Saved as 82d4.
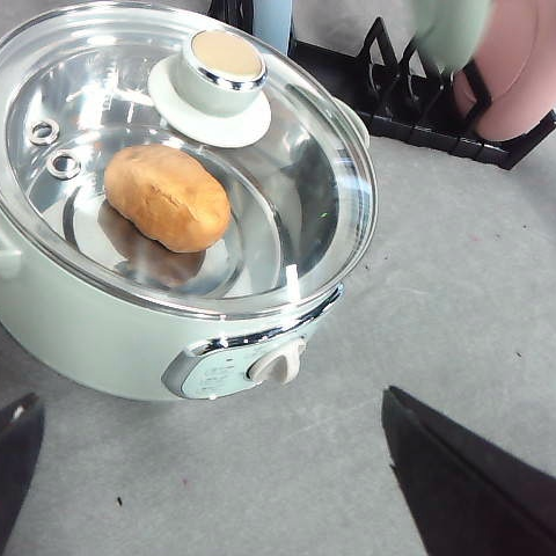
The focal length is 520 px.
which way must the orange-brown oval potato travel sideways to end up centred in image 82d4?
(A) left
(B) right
B
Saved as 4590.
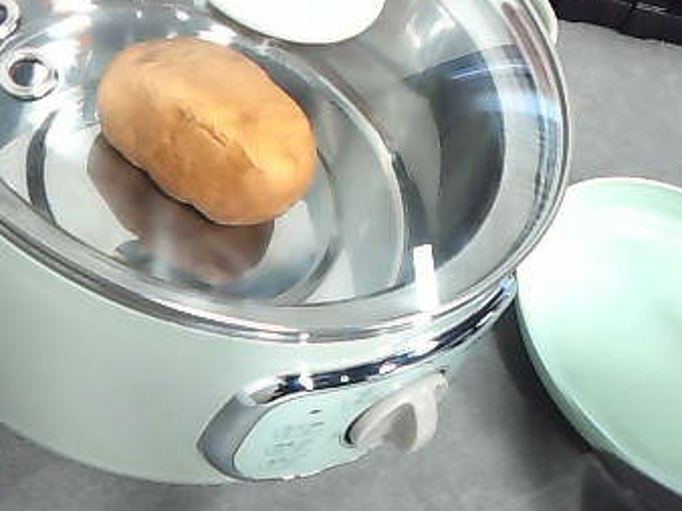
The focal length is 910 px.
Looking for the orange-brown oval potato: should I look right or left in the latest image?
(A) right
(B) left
B
